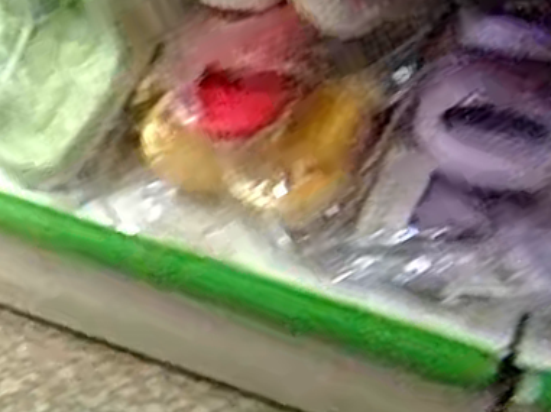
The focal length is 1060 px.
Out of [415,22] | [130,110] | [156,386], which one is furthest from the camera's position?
[156,386]

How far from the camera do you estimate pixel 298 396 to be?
0.866m

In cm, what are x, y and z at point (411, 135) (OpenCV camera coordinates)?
(10.0, -5.2, 79.3)

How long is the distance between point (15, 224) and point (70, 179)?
0.074 metres

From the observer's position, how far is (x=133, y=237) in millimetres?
794

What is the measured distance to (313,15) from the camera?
0.753 metres

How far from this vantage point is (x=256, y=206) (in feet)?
2.483

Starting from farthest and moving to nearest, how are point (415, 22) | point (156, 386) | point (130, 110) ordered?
point (156, 386)
point (130, 110)
point (415, 22)

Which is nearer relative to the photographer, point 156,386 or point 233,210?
point 233,210

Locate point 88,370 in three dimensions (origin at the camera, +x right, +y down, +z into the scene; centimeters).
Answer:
(-15.8, 13.9, 88.6)

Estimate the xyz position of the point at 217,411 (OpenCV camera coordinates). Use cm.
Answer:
(-4.9, 17.3, 88.3)

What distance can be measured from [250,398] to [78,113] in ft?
0.902

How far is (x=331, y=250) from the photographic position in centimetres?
72.4

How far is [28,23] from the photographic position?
0.811 metres

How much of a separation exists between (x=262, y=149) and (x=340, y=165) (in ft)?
0.185

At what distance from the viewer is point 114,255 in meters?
0.818

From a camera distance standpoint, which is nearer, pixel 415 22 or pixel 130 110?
pixel 415 22

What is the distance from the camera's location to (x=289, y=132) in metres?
0.760

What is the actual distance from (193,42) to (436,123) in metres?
0.185

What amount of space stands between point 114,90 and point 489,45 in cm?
27.3

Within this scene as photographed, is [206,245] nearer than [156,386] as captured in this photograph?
Yes

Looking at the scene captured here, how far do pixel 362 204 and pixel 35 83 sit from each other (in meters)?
0.267

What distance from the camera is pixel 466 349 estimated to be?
2.433ft
